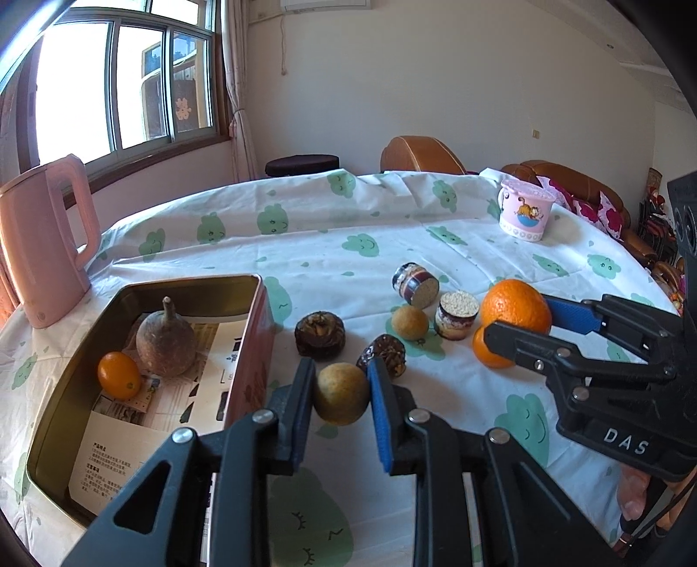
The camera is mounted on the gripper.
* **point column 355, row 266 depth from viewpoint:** 286mm
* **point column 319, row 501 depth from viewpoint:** 109mm
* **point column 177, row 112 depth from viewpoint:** 1257mm
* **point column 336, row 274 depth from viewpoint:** 274mm
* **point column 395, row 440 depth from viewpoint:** 71mm
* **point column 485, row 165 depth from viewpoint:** 2106mm
